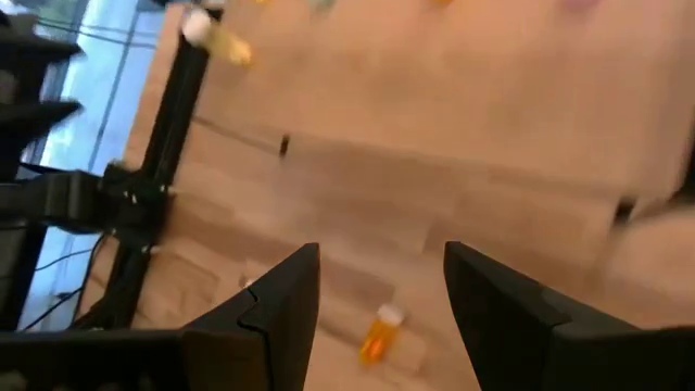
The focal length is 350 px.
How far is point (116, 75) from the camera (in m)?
2.51
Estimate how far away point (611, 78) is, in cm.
19.9
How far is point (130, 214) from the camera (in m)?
0.58
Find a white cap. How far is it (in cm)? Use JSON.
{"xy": [199, 21], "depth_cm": 29.8}
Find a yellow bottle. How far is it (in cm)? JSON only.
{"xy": [382, 335], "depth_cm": 38.2}
